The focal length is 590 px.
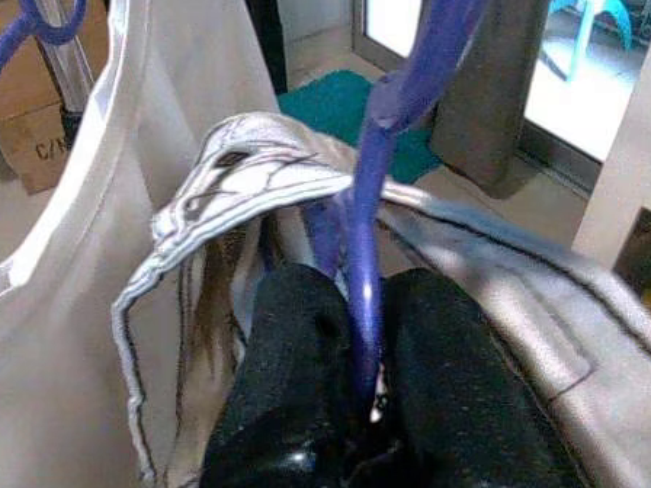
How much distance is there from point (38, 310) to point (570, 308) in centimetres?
18.3

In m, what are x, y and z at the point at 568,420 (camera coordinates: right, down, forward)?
(0.039, 0.028, 0.091)

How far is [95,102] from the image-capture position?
0.827 feet

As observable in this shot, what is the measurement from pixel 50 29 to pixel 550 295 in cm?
20.5

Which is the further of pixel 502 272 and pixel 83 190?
pixel 83 190

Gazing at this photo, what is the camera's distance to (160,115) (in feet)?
0.887

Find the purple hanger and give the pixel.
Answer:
[362, 230]

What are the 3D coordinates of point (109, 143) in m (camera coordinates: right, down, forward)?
(-0.093, -0.043, 0.246)

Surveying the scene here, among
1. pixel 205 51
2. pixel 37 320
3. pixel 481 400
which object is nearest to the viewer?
pixel 481 400

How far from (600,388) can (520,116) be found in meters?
1.034

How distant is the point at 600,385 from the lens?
0.302 feet

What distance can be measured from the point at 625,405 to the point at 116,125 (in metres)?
0.223

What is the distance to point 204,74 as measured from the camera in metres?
0.305

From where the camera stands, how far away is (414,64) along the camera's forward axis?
0.068 meters

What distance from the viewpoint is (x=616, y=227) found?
2.369 ft

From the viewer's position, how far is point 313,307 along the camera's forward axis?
0.250ft

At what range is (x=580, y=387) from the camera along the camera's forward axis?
0.092 meters

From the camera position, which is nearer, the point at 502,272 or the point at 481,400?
the point at 481,400
